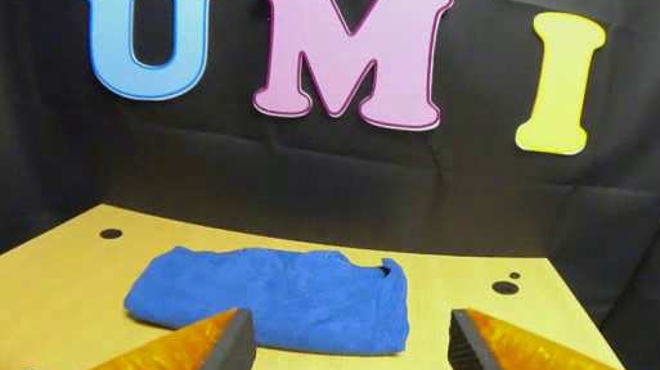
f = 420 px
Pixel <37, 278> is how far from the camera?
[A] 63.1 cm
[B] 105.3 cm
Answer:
[A]
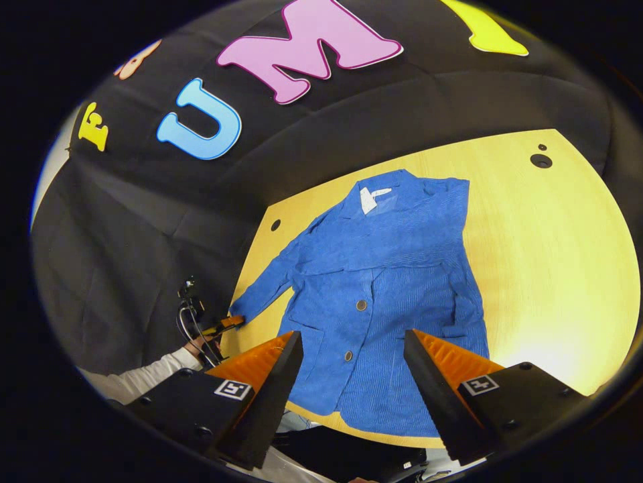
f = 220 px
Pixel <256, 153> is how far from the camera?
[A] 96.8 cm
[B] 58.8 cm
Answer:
[B]
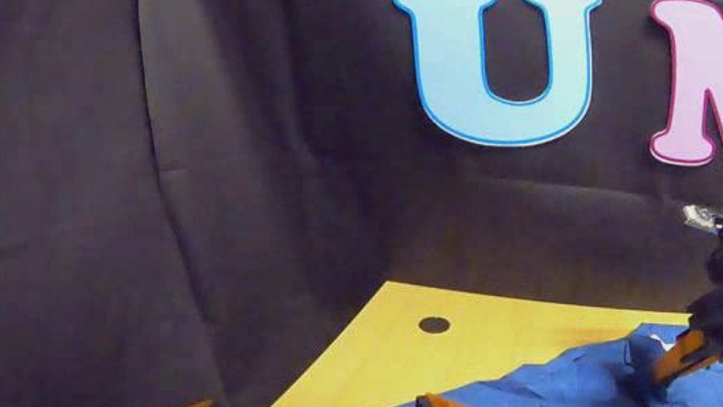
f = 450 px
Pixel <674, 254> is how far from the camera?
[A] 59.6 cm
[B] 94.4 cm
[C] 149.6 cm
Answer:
[A]
